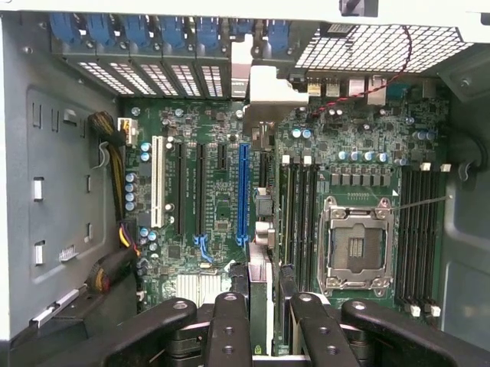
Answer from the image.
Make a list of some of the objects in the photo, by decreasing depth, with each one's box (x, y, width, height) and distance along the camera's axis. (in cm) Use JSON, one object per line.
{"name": "green computer motherboard", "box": [124, 84, 325, 227], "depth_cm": 29.9}
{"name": "black cable bundle", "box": [444, 125, 45, 49], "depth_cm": 26.3}
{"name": "black cable bundle", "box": [88, 112, 37, 110], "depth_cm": 22.3}

